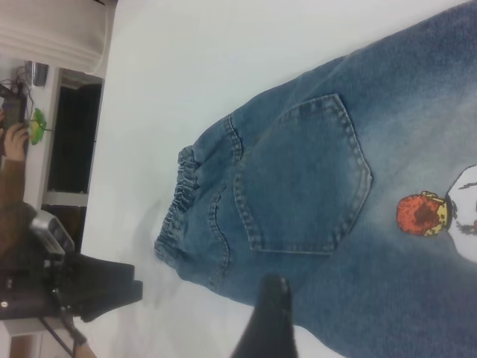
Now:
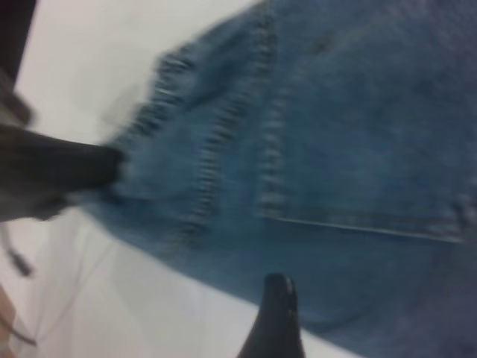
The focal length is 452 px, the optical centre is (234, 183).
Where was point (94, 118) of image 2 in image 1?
[145, 210]
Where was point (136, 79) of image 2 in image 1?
[171, 180]
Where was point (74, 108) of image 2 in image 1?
[131, 204]
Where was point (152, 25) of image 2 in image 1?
[177, 141]
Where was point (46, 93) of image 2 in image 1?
[111, 194]
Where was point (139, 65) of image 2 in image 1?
[171, 169]
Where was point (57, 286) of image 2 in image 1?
[130, 342]
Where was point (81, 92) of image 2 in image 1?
[135, 192]
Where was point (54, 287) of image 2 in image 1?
[129, 343]
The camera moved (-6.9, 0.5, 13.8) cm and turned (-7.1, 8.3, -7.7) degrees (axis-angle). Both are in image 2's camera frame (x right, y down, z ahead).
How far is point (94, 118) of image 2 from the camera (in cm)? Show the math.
In image 1: (145, 210)
Lens distortion: small
Corrected for the turn = (145, 210) rotated by (7.1, -8.3, 7.7) degrees = (75, 137)
Parallax in x = 75 − 94 = -19 px
Pixels from centre = 75 − 234 = -159 px
Depth = (focal length × move right − pixels from centre × move ahead) / parallax = (452 × (-6.9) − (-159) × 13.8) / (-19) = (-3118.8 − (-2194.2)) / (-19) = -924.6 / (-19) = 48.7 cm
